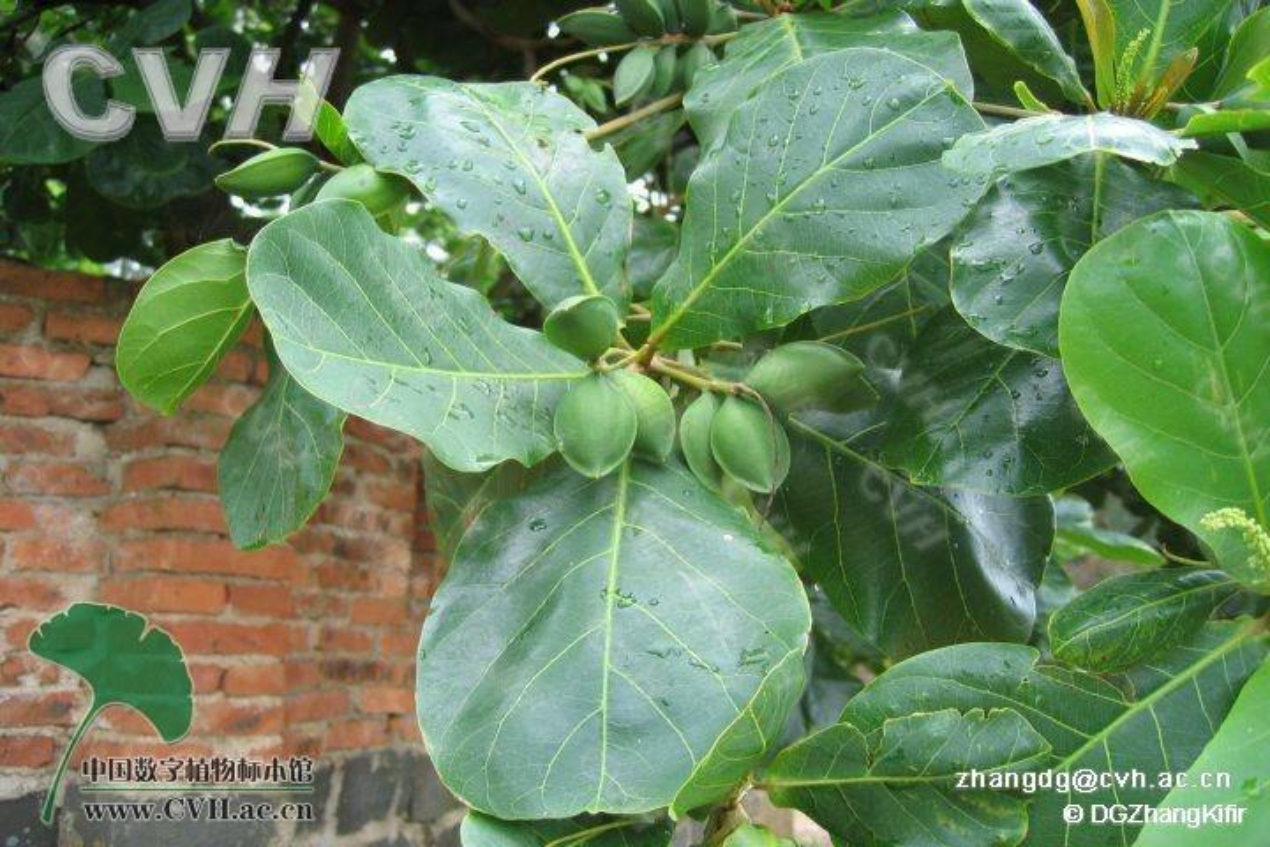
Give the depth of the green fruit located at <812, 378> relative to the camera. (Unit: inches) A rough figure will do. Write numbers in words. Thirty-one inches
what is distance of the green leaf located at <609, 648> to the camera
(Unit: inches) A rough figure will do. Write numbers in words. Twenty-eight inches
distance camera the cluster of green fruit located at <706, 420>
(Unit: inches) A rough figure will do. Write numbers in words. Thirty inches
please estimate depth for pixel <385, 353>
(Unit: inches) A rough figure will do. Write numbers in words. Twenty-eight inches
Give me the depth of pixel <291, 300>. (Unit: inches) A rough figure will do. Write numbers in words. Twenty-eight inches
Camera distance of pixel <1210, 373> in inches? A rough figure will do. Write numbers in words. Twenty-eight inches
